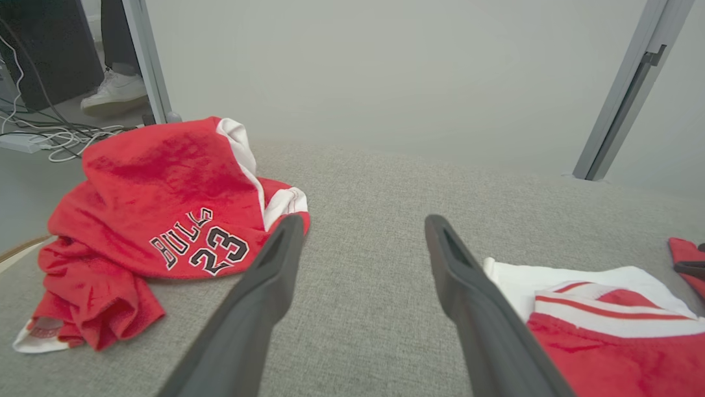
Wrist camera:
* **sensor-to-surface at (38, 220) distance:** 0.889 m
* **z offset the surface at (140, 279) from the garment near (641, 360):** 0.072 m
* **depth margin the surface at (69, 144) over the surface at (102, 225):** 0.978 m
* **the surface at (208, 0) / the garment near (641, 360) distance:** 0.839 m
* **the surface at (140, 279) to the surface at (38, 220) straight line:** 0.990 m
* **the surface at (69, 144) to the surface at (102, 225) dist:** 1.328 m
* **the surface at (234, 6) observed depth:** 0.658 m
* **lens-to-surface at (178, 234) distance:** 0.240 m
